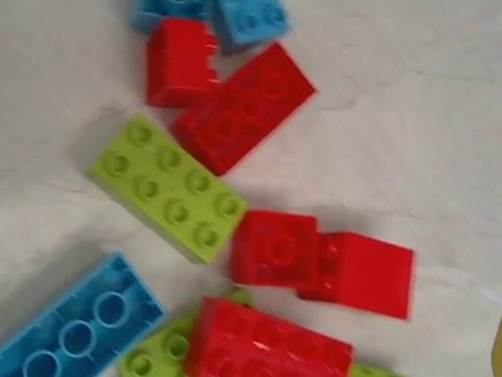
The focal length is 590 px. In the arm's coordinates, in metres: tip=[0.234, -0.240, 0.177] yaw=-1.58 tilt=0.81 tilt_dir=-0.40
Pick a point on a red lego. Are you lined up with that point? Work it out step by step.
Red lego: pixel (269, 358)
Where the gripper would land if it went straight down: (58, 309)
Gap right in the image: about 0.079 m
Gap up in the image: about -0.019 m
Image right, in the arm's axes = (cos(yaw), sin(yaw)) = (cos(-1.58), sin(-1.58)) = (-0.009, -1.000)
Image up, in the arm's axes = (-sin(yaw), cos(yaw)) = (1.000, -0.009)
Move = gap right * image right + gap up * image up = 0.079 * (-0.009, -1.000) + (-0.019) * (1.000, -0.009) = (-0.020, -0.079) m
Goal = tip + move = (0.234, -0.240) + (-0.020, -0.079) = (0.214, -0.319) m
Distance to move = sqrt((-0.020)^2 + (-0.079)^2) = 0.081 m
Lined up (within 0.02 m)? 0.081 >= 0.02, so no
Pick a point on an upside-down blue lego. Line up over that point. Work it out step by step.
Upside-down blue lego: pixel (73, 341)
Where the gripper would land if it went straight down: (58, 309)
Gap right in the image: about 0.006 m
Gap up in the image: about -0.012 m
Image right, in the arm's axes = (cos(yaw), sin(yaw)) = (cos(-1.58), sin(-1.58)) = (-0.009, -1.000)
Image up, in the arm's axes = (-sin(yaw), cos(yaw)) = (1.000, -0.009)
Move = gap right * image right + gap up * image up = 0.006 * (-0.009, -1.000) + (-0.012) * (1.000, -0.009) = (-0.012, -0.006) m
Goal = tip + move = (0.234, -0.240) + (-0.012, -0.006) = (0.222, -0.246) m
Distance to move = sqrt((-0.012)^2 + (-0.006)^2) = 0.013 m
Lined up to begin with (within 0.02 m)? 0.013 < 0.02, so yes
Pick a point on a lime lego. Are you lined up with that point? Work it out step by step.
Lime lego: pixel (168, 187)
Where the gripper would land if it went straight down: (58, 309)
Gap right in the image: about 0.042 m
Gap up in the image: about 0.047 m
Image right, in the arm's axes = (cos(yaw), sin(yaw)) = (cos(-1.58), sin(-1.58)) = (-0.009, -1.000)
Image up, in the arm's axes = (-sin(yaw), cos(yaw)) = (1.000, -0.009)
Move = gap right * image right + gap up * image up = 0.042 * (-0.009, -1.000) + 0.047 * (1.000, -0.009) = (0.047, -0.042) m
Goal = tip + move = (0.234, -0.240) + (0.047, -0.042) = (0.281, -0.282) m
Distance to move = sqrt(0.047^2 + (-0.042)^2) = 0.063 m
Lined up (within 0.02 m)? 0.063 >= 0.02, so no
